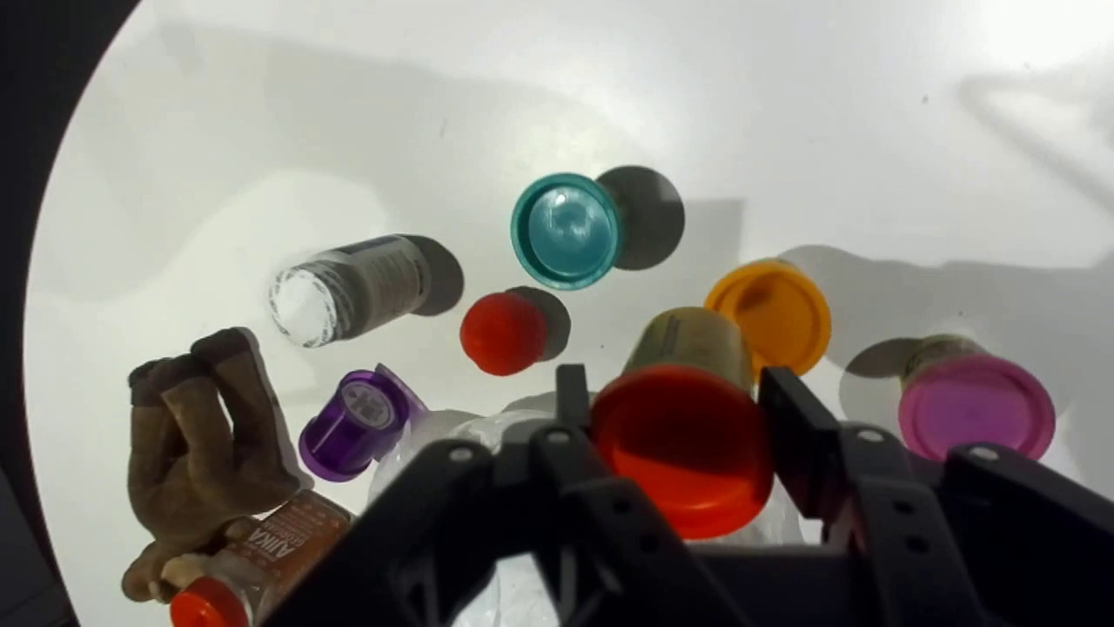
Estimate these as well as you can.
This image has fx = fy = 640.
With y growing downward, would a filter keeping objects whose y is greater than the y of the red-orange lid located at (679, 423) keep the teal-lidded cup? No.
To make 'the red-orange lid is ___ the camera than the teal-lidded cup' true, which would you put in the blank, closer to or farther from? Closer to.
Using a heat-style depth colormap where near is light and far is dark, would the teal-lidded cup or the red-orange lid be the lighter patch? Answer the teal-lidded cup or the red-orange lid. The red-orange lid.
